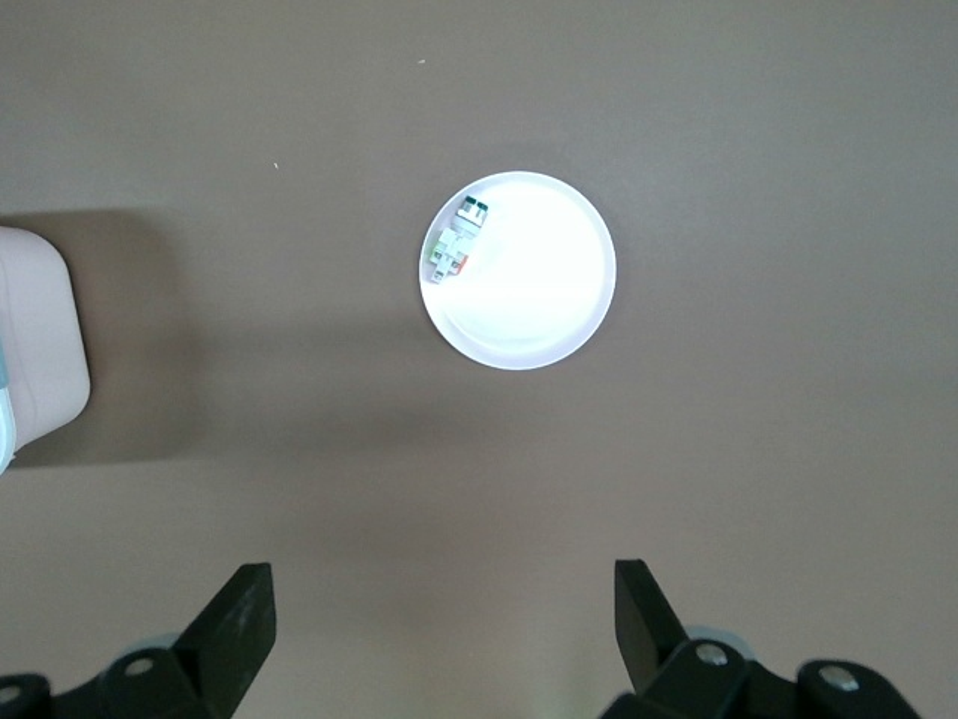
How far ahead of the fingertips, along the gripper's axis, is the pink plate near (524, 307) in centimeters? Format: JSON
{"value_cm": 41}
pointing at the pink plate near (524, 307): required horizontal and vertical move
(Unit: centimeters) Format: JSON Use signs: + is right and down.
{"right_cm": 6, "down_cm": -7}
